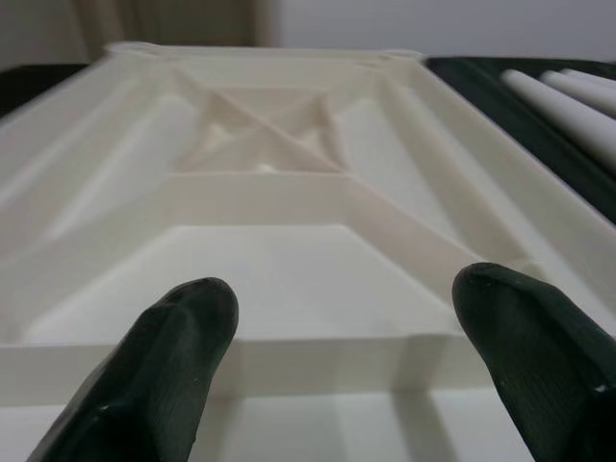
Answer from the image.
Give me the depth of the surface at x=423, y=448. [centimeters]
About 11.5 cm.
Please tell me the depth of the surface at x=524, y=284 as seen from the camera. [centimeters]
About 7.9 cm.
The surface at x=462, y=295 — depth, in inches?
About 3.8 in.
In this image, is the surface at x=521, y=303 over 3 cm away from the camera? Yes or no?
Yes.
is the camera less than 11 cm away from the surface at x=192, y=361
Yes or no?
Yes.
